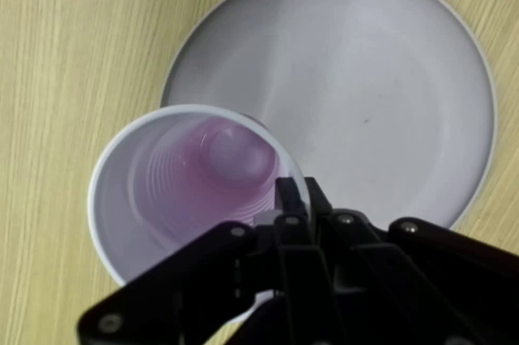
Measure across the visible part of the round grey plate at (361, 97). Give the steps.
Real size: about 24.8 cm
Edge pixels: (220, 4), (491, 160)
Apparent size = sqrt((491 - 220)^2 + (160 - 4)^2) = 313 px
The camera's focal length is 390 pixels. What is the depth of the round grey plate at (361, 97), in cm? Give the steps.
Depth = focal length * real size / apparent size = 390 * 24.8 / 313 = 30.9 cm
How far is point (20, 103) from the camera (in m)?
0.353
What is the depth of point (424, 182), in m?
0.323
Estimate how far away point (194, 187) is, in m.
0.239
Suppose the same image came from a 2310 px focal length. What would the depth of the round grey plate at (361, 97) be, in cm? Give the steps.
Depth = focal length * real size / apparent size = 2310 * 24.8 / 313 = 183.0 cm
